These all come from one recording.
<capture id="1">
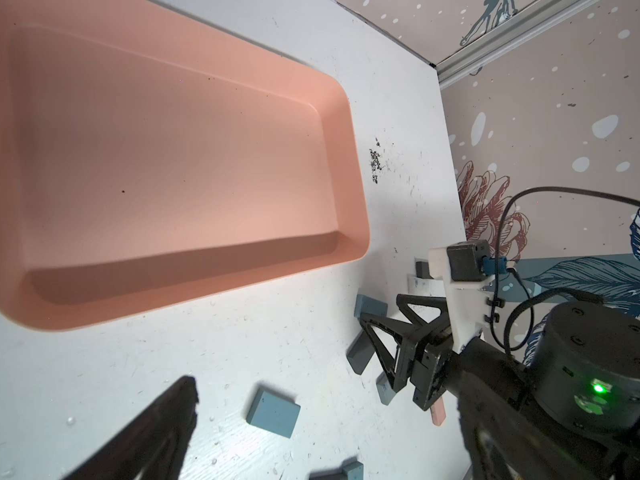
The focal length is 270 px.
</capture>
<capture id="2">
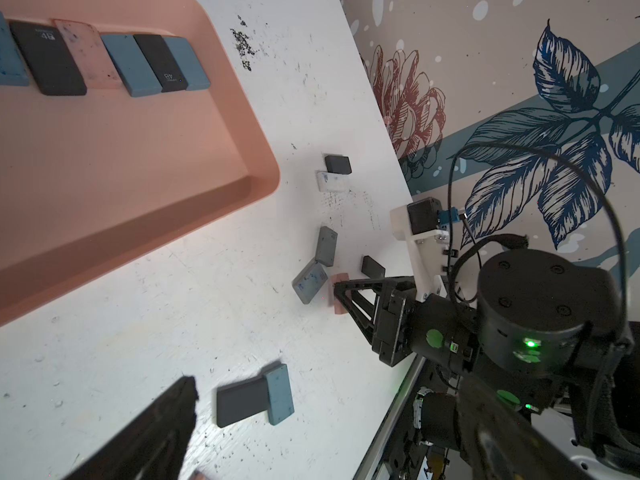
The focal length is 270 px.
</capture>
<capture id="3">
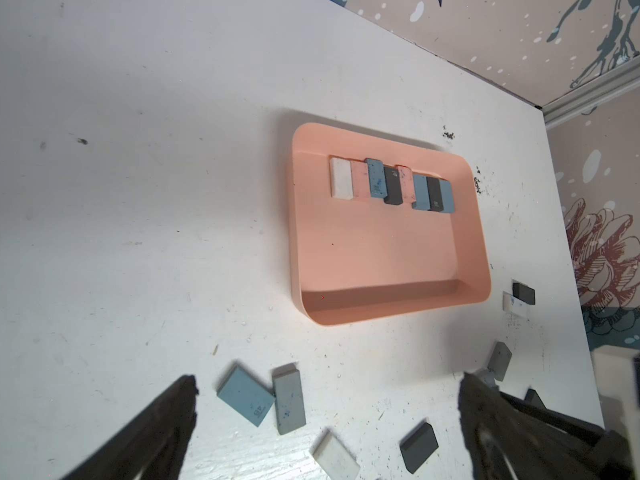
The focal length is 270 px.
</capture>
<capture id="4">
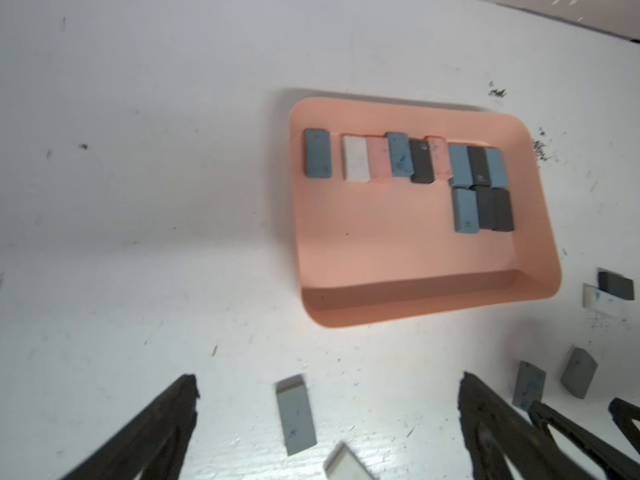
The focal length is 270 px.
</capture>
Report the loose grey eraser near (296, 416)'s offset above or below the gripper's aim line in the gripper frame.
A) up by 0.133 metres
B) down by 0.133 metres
B)
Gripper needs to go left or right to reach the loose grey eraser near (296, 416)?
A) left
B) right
A)
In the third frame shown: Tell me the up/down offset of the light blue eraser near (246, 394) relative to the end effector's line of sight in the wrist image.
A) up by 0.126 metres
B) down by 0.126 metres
B)
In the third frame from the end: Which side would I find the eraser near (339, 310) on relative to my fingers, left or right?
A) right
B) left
A)
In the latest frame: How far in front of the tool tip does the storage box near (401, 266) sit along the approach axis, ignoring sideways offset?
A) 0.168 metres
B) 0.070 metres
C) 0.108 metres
A)
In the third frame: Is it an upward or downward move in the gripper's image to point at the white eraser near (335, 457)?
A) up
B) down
B)
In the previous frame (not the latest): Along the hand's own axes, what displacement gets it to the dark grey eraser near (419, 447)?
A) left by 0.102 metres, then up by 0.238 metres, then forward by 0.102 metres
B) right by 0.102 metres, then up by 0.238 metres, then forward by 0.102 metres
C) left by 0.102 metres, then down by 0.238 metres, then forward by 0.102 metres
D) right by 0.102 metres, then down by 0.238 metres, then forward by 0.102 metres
D)
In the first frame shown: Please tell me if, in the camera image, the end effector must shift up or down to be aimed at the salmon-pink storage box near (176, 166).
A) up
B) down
A)
